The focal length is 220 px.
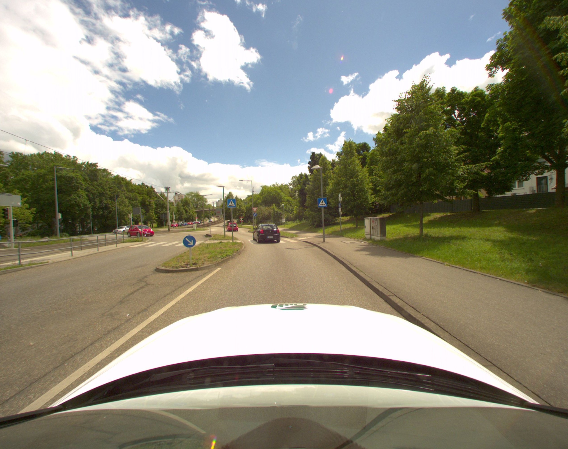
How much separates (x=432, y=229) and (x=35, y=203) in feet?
183

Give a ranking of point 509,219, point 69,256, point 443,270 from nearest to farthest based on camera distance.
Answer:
point 443,270 < point 69,256 < point 509,219

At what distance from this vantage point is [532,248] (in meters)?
6.39

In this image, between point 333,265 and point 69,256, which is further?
point 69,256

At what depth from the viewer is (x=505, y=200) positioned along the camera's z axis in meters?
25.8

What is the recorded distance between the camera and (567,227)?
29.9 feet

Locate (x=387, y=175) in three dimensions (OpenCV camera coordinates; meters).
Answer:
(5.79, -2.69, 12.04)

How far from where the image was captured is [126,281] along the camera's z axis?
591 centimetres

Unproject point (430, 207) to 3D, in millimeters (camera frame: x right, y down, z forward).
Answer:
(22932, -2656, 33719)

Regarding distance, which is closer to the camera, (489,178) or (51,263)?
(51,263)

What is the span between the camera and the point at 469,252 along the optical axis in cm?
680

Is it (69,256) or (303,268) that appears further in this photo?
(69,256)

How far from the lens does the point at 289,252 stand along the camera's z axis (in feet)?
35.0

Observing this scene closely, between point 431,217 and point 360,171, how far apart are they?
8523 millimetres

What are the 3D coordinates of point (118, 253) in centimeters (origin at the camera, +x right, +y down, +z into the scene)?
(-888, 153, 1180)

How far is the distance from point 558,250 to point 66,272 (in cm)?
1458

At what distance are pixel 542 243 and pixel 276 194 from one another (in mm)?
53661

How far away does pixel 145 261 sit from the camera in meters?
8.89

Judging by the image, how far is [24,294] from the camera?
5.00 metres

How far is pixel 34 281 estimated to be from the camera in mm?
6120

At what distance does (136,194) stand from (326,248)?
2598 inches

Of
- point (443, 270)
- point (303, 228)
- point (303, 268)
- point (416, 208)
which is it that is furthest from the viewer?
point (416, 208)

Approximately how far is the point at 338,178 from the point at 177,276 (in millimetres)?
17101
